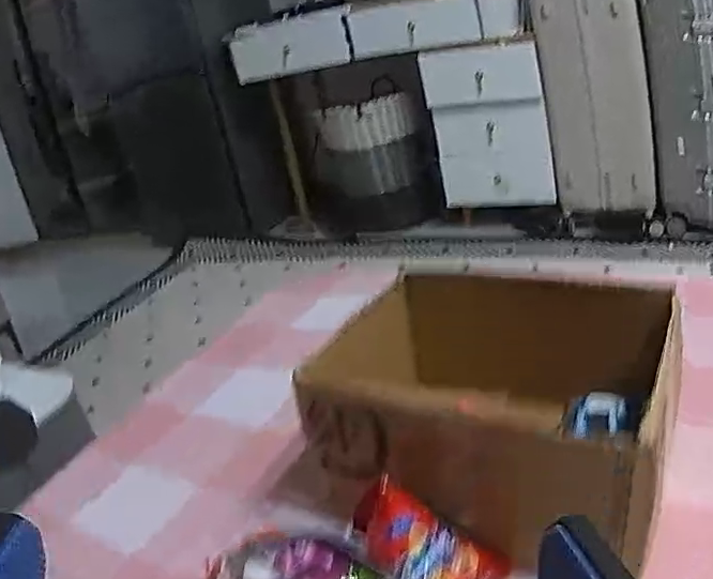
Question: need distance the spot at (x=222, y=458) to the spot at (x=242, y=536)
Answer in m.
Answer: 0.096 m

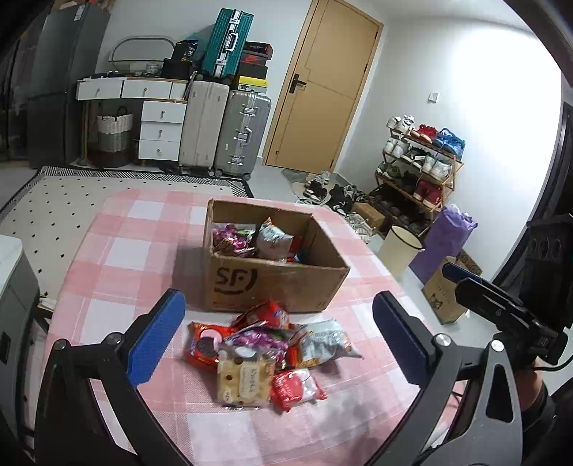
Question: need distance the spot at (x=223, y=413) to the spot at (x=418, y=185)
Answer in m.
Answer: 1.872 m

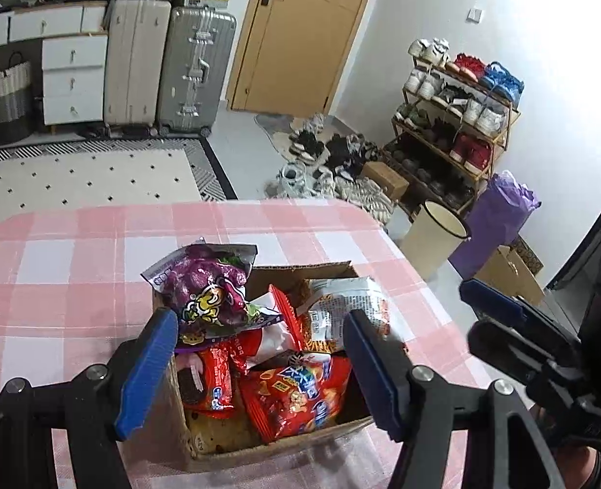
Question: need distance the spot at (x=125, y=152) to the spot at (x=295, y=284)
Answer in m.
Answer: 1.475 m

